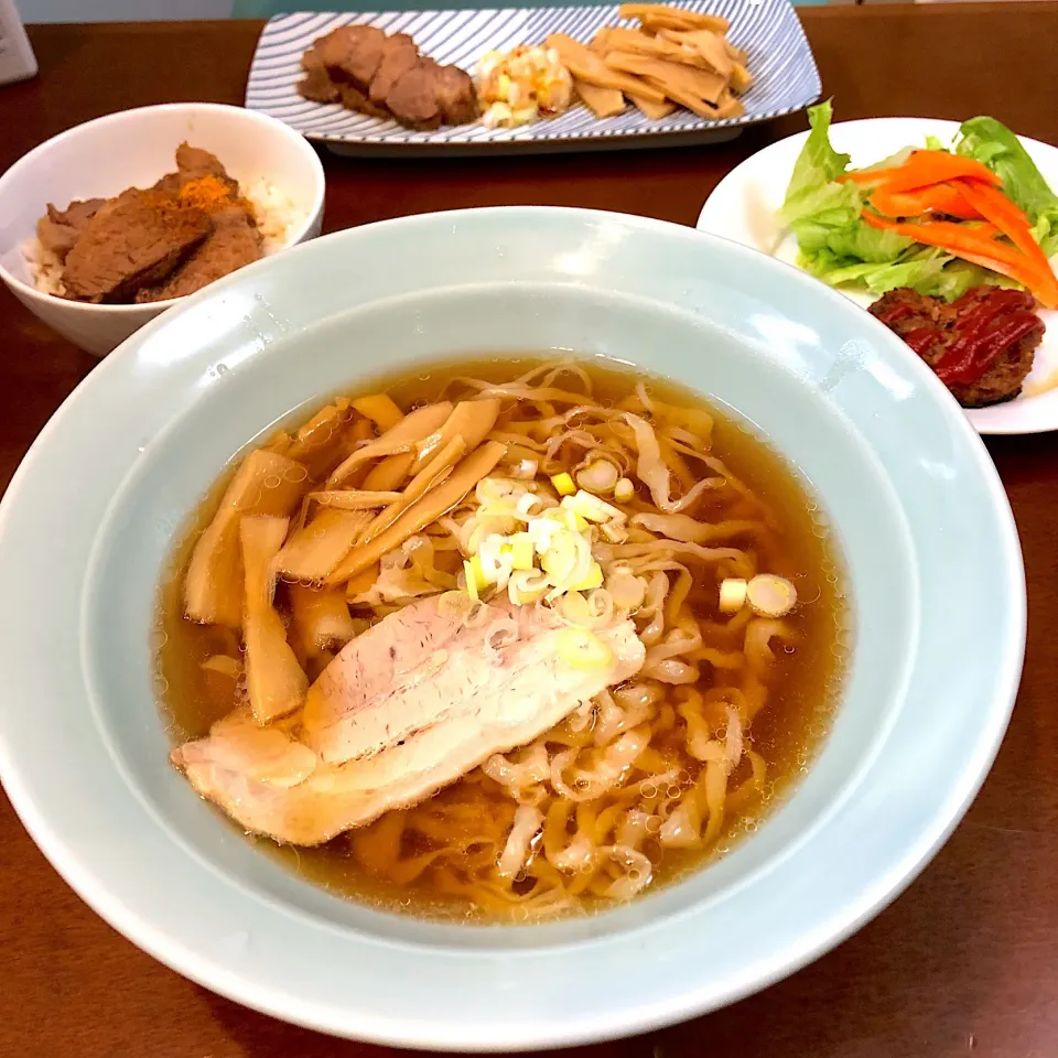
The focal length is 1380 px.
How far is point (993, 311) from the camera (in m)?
0.424
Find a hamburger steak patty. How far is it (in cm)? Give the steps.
Position in the image: (969, 337)
Endpoints: (872, 306), (1030, 359)
Apparent size = √((1030 − 872)² + (359 − 306)²) = 167 px
True size ≈ 5.1 cm
Depth = focal length × true size / apparent size = 1380 × 5.1 / 167 = 42.1 cm
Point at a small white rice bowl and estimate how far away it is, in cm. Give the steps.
Position in the image: (256, 195)
Endpoints: (27, 268), (298, 208)
Apparent size = √((298 − 27)² + (268 − 208)²) = 278 px
True size ≈ 9.1 cm
Depth = focal length × true size / apparent size = 1380 × 9.1 / 278 = 45.2 cm
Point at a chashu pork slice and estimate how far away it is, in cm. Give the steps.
Position in the image: (401, 721)
Endpoints: (206, 797), (633, 625)
Apparent size = √((633 − 206)² + (797 − 625)²) = 460 px
True size ≈ 11.8 cm
Depth = focal length × true size / apparent size = 1380 × 11.8 / 460 = 35.4 cm
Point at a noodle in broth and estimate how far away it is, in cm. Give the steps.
Position in the image: (655, 574)
Endpoints: (164, 629), (842, 640)
Apparent size = √((842 − 164)² + (640 − 629)²) = 678 px
True size ≈ 18.1 cm
Depth = focal length × true size / apparent size = 1380 × 18.1 / 678 = 36.8 cm
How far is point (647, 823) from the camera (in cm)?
34.4
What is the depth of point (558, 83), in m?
0.507
